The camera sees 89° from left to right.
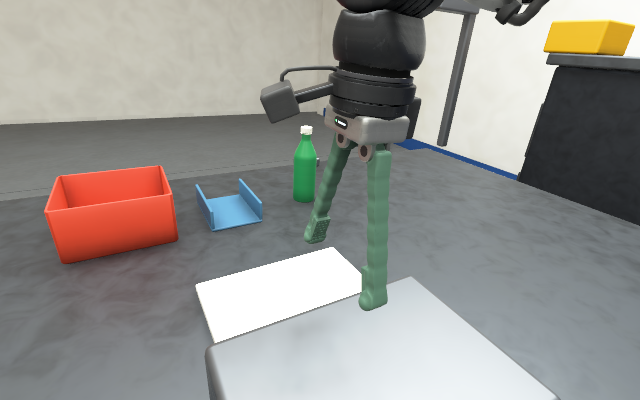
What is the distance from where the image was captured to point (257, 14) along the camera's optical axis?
20.277 feet

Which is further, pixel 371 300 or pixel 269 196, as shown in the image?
pixel 269 196

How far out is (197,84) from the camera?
6146mm

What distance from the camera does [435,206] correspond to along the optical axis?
101.2 centimetres

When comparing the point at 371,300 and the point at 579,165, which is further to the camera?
the point at 579,165

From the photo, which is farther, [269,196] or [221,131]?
[221,131]

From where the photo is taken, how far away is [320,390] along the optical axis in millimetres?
311

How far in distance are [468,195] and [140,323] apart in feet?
3.28

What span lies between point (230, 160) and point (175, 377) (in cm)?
387.1

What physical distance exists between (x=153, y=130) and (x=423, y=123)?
417.4 centimetres

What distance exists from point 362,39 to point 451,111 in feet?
4.76

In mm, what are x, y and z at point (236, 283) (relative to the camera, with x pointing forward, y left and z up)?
(614, 156, -156)

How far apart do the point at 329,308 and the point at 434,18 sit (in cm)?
489.7

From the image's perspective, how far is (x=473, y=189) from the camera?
1.16 metres

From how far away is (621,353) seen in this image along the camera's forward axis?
1.761 ft

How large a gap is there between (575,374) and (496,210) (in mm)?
587

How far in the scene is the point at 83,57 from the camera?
518.5 cm

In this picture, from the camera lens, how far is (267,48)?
21.368ft

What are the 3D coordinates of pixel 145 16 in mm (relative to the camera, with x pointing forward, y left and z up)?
(5366, 2847, 2994)

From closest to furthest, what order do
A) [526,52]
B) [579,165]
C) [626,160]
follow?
[626,160] → [579,165] → [526,52]

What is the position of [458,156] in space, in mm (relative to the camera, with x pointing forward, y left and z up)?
(4331, -1824, 573)

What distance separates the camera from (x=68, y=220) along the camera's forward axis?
2.053 feet

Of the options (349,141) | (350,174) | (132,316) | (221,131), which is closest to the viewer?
(349,141)
